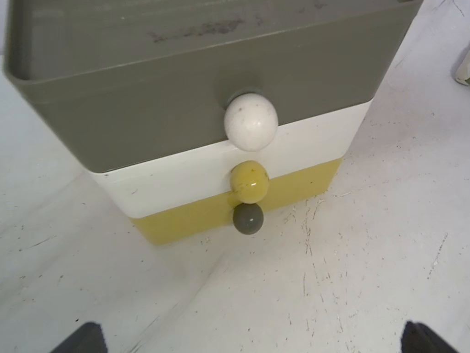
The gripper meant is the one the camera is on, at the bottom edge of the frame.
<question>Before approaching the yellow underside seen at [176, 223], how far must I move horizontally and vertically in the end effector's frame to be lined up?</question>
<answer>Move the gripper 7.0cm left and 7.9cm down.</answer>
